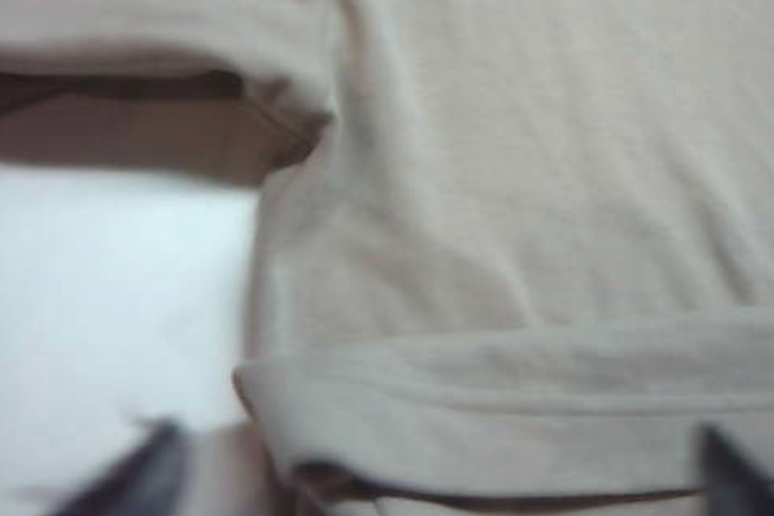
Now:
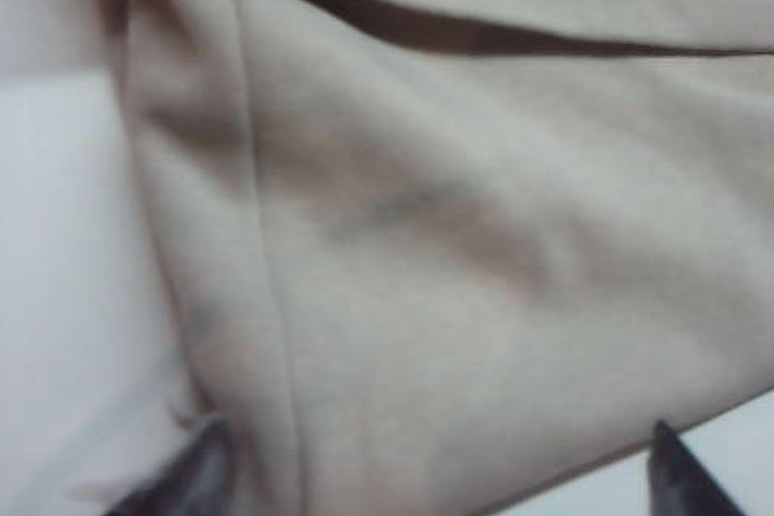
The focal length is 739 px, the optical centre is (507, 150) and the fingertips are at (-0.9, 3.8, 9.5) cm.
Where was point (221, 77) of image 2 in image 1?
out of view
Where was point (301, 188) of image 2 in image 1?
out of view
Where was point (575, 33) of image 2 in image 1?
[627, 490]
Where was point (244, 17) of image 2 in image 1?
out of view
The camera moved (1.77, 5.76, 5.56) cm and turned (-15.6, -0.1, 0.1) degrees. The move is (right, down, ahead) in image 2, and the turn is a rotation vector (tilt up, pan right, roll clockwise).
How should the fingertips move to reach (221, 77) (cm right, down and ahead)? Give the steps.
In image 1: out of view, so can't triangulate
Depth by eye ≈ 12.1 cm
Right of the camera = (x - centre x) × depth / focal length = (221 - 507) × 12.1 / 739 = -4.7 cm
Down from the camera = (y - centre y) × depth / focal length = (77 - 150) × 12.1 / 739 = -1.2 cm
From the fingertips = (right, down, depth) - fingertips = (-4.7, -1.2, 12.1) - (-0.9, 3.8, 9.5) = (-3.8, -5.0, 2.6) cm
Between the fingers? no
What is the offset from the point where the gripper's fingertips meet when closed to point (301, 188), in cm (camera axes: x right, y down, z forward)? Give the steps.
In image 1: out of view, so can't triangulate
Depth by eye ≈ 13.0 cm
Right of the camera = (x - centre x) × depth / focal length = (301 - 507) × 13.0 / 739 = -3.6 cm
Down from the camera = (y - centre y) × depth / focal length = (188 - 150) × 13.0 / 739 = 0.7 cm
From the fingertips = (right, down, depth) - fingertips = (-3.6, 0.7, 13.0) - (-0.9, 3.8, 9.5) = (-2.7, -3.1, 3.5) cm
Between the fingers? no
